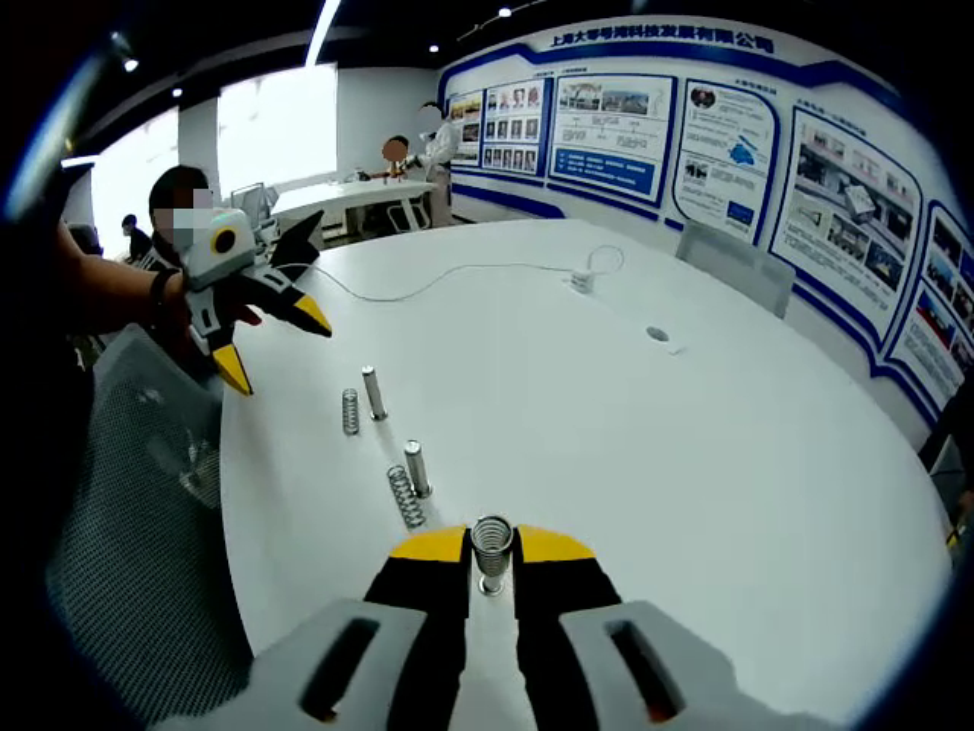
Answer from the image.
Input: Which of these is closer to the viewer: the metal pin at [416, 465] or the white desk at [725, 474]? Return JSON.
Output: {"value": "metal pin"}
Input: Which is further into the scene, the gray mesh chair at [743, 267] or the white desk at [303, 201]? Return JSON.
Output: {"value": "white desk"}
